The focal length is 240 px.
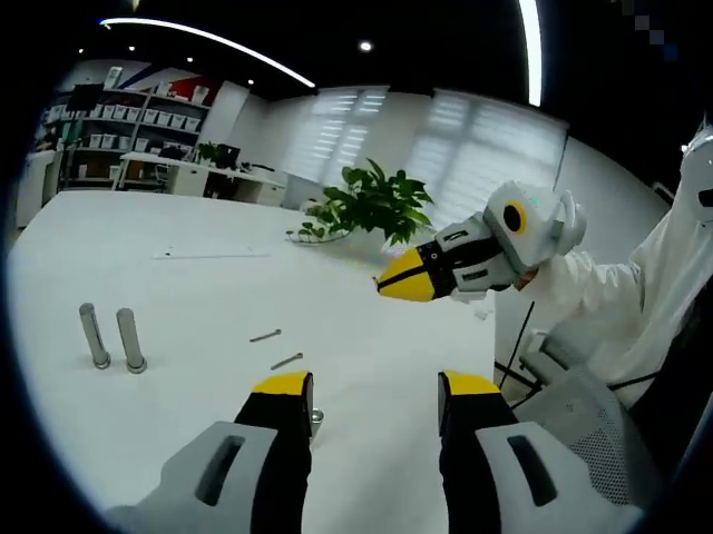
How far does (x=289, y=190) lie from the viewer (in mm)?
1542

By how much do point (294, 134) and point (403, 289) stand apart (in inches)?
171.82

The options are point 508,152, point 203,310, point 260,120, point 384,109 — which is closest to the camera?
point 203,310

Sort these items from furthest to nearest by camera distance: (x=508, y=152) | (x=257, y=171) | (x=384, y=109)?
(x=257, y=171) → (x=384, y=109) → (x=508, y=152)

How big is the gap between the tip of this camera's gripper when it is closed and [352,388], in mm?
171

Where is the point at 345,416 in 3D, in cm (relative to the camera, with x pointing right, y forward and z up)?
(-2.6, 21.6, -15.6)

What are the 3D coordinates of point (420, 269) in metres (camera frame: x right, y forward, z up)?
(0.045, 0.209, 0.001)

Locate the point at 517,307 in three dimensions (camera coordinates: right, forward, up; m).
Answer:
(1.430, 1.949, -0.354)

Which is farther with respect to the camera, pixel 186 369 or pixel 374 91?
pixel 374 91

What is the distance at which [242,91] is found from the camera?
331.6 centimetres

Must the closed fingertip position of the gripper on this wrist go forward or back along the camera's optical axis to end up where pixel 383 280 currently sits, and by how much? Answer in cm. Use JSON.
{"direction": "forward", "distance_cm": 9.5}

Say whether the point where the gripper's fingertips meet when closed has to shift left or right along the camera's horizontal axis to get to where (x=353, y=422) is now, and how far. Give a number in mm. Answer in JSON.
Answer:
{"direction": "left", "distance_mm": 21}

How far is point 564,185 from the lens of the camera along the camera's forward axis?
5.358ft

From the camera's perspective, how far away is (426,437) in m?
0.22

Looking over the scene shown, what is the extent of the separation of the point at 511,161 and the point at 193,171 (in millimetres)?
3404

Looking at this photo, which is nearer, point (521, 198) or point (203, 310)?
point (521, 198)

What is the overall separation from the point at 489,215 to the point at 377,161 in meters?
2.80

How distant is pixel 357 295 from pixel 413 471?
39.9cm

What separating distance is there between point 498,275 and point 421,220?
2.030 feet

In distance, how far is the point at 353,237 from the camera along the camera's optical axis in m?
0.83

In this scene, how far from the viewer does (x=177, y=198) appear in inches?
25.60

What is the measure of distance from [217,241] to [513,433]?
61.0 centimetres

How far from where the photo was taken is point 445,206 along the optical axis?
2.28 metres

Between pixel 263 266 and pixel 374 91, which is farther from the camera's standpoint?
pixel 374 91

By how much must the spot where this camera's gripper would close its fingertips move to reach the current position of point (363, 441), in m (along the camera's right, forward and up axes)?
(-0.010, 0.077, -0.113)

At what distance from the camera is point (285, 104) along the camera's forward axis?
12.277ft

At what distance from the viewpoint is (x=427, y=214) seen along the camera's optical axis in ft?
7.82
